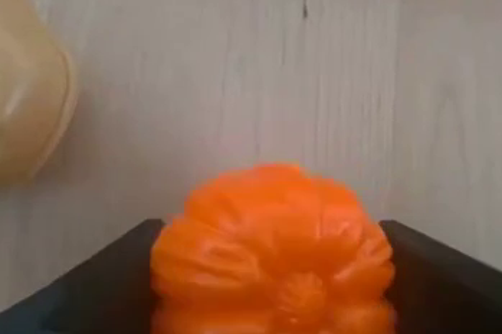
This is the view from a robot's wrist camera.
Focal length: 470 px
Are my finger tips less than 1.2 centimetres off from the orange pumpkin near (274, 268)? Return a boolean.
false
